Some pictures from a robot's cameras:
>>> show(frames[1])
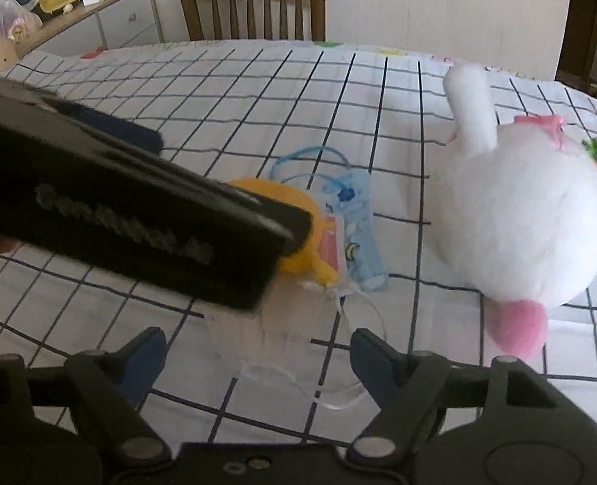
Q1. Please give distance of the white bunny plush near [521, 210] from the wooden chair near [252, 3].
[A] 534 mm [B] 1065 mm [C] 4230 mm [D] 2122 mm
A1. [B] 1065 mm

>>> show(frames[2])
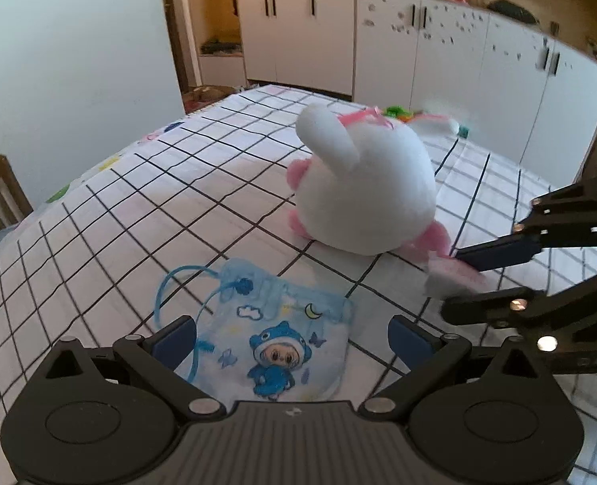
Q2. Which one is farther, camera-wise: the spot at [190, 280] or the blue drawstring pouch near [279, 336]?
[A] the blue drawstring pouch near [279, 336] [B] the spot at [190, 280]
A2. [B] the spot at [190, 280]

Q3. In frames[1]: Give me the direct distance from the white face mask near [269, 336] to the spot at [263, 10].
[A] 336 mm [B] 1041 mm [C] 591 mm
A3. [B] 1041 mm

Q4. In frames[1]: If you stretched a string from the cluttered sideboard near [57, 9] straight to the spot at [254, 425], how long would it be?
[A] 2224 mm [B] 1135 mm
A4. [B] 1135 mm

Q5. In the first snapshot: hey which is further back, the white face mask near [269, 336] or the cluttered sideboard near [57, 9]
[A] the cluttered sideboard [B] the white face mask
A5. [A] the cluttered sideboard

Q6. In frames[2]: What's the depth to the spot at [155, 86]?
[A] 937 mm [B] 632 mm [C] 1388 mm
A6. [A] 937 mm

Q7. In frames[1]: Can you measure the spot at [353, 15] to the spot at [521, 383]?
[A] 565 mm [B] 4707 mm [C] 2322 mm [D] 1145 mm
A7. [D] 1145 mm

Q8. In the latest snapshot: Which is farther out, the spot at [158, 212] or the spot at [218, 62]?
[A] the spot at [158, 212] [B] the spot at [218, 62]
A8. [B] the spot at [218, 62]

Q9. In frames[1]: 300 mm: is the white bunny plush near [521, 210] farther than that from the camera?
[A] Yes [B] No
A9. [B] No

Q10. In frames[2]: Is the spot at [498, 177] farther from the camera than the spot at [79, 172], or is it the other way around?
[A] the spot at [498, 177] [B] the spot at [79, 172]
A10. [B] the spot at [79, 172]

